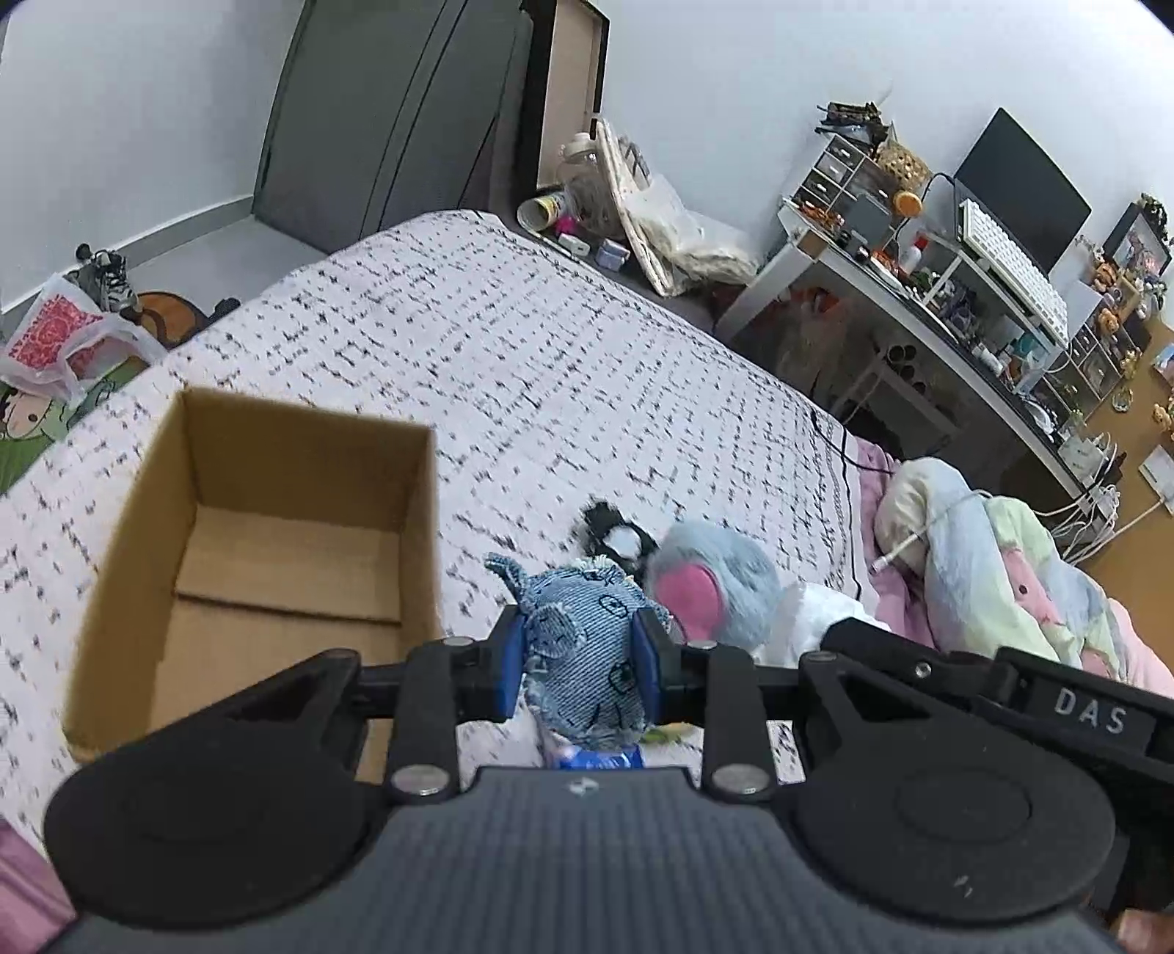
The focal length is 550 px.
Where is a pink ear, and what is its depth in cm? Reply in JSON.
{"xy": [687, 591], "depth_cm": 30.1}
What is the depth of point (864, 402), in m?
1.050
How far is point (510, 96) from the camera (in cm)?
72.5
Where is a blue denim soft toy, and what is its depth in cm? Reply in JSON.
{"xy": [580, 687], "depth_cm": 12.9}
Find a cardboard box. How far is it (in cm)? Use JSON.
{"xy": [275, 534], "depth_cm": 29.7}
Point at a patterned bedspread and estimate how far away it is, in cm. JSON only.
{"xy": [560, 389], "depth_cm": 51.5}
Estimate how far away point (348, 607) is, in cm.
28.7
